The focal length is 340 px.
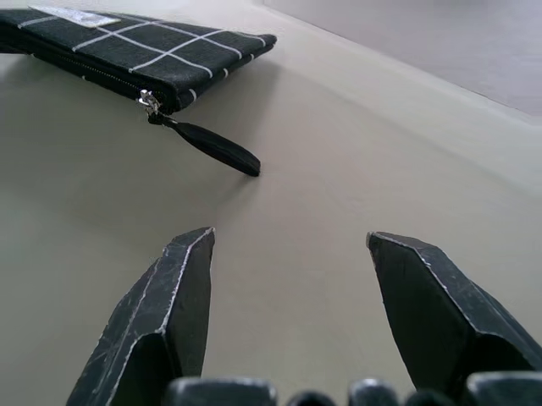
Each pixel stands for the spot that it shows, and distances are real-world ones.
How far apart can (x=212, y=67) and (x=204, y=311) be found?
0.143m

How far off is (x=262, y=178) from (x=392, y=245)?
0.333 feet

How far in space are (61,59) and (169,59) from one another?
0.200 feet

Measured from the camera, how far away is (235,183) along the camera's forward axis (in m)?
0.177

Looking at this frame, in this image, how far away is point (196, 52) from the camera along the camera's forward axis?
0.191 meters

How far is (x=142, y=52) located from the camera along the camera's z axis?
7.19 inches

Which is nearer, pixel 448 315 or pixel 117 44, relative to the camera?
pixel 448 315

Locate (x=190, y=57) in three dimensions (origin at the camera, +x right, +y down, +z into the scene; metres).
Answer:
(-0.042, -0.080, 0.183)

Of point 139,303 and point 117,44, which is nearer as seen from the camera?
point 139,303

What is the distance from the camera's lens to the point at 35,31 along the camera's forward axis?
190mm

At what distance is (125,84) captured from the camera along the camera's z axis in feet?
0.547

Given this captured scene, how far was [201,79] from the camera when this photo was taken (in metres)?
0.170

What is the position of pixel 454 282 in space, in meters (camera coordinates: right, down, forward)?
(0.037, 0.016, 0.065)

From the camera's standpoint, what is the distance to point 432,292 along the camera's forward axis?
67mm

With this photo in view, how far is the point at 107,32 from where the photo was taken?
198mm

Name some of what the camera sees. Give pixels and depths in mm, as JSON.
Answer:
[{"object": "zipper strap", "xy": [213, 147], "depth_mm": 170}]
